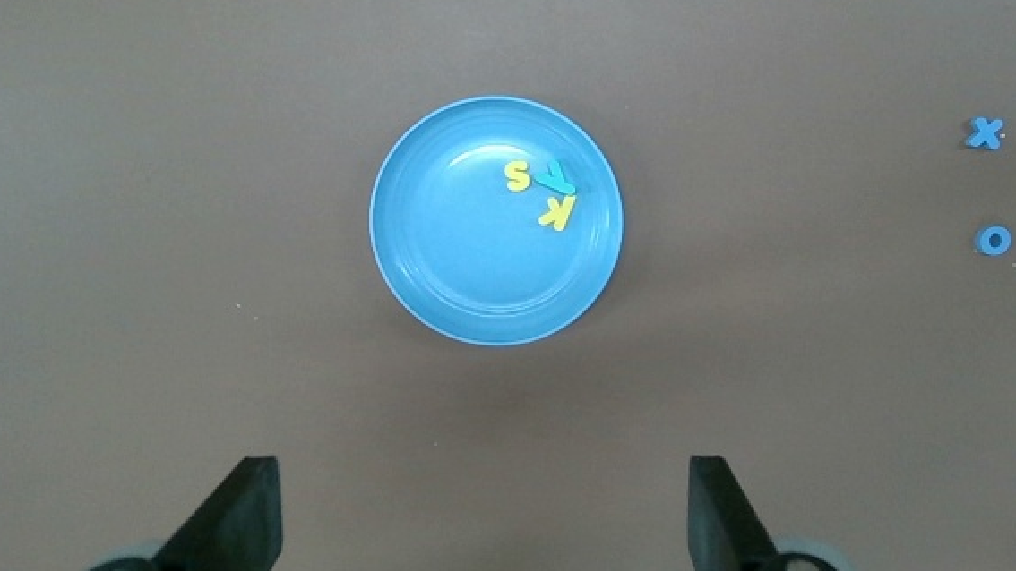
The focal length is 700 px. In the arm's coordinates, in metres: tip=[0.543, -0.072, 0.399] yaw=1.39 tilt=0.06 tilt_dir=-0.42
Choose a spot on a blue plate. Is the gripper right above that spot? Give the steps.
Blue plate: at (436, 256)
Spot straight below the gripper: (524, 216)
Error right in the image ≈ -0.073 m
Error up in the image ≈ -0.032 m
Image right, in the arm's axes = (cos(yaw), sin(yaw)) = (cos(1.39), sin(1.39)) = (0.180, 0.984)
Image up, in the arm's axes = (-sin(yaw), cos(yaw)) = (-0.984, 0.180)
Move = error right · image right + error up · image up = -0.073 · (0.180, 0.984) + (-0.032) · (-0.984, 0.180) = (0.018, -0.078) m
New position = tip + move = (0.543, -0.072) + (0.018, -0.078) = (0.561, -0.150) m
Distance to move = √(0.018² + (-0.078)²) = 0.080 m
Lined up (within 0.02 m)? 0.080 ≥ 0.02, so no
